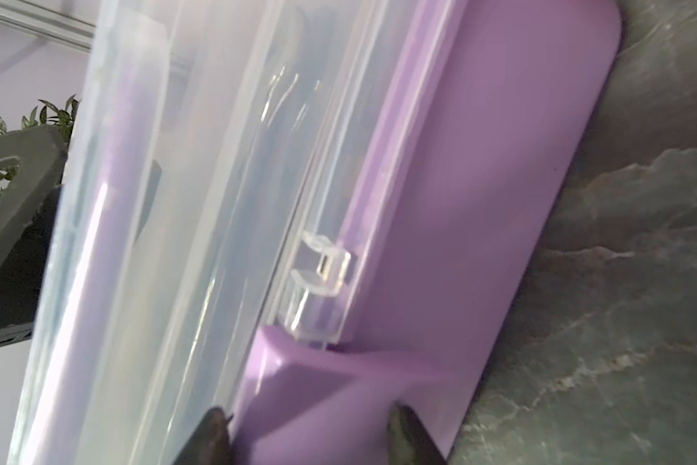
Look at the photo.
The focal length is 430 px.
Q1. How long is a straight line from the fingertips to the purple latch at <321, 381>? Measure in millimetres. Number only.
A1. 20

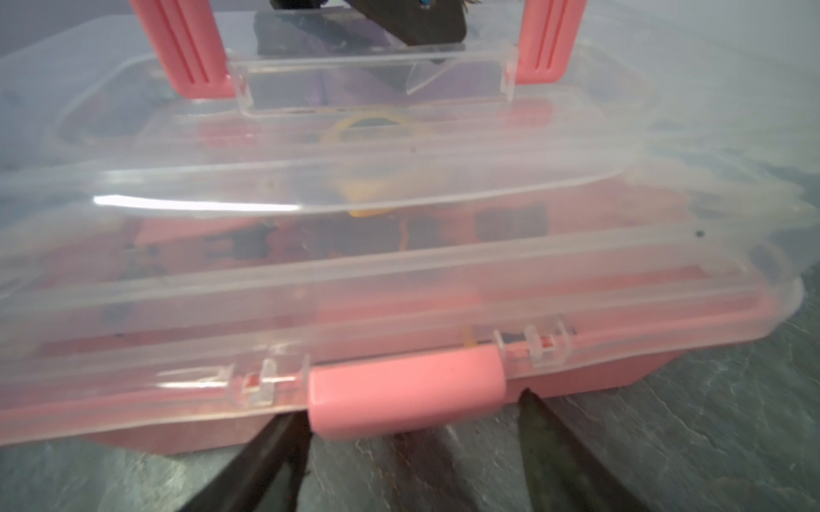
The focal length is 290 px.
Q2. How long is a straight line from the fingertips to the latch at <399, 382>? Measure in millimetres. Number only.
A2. 31

